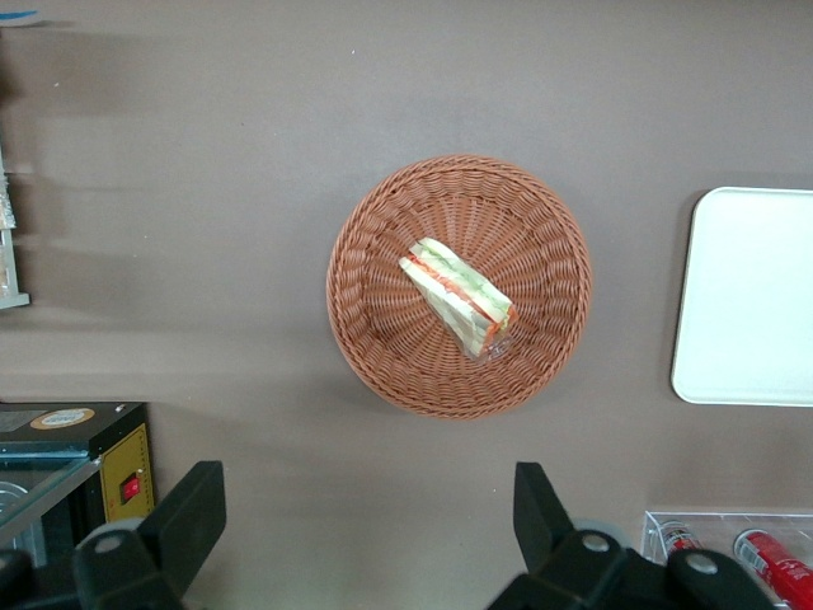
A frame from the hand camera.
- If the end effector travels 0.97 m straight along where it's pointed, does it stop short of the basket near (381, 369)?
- no
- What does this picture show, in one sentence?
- It shows a gripper's view looking down on a grey surface with food, drink cans and containers set out on it.
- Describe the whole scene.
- Various items are laid out on a plain grey surface, with a sandwich in a round woven basket near the middle and a white tray to the right. A black and yellow machine with a red switch sits at the lower left, and red cans lie in a clear container at the lower right. Black gripper parts reach in from the bottom edge.
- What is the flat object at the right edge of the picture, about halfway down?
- A white rectangular tray
